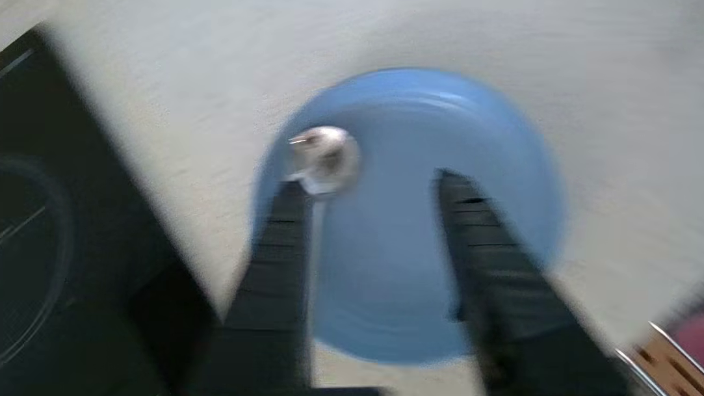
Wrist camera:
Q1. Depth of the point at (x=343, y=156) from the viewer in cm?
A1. Approx. 29.7cm

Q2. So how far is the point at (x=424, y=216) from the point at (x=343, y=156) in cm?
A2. Approx. 7.0cm

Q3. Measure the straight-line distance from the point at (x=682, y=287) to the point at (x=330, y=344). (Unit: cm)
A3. Approx. 20.7cm

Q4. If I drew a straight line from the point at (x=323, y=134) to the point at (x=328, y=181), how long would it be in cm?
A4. Approx. 3.4cm

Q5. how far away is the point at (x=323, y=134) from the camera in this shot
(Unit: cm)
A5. Approx. 29.7cm

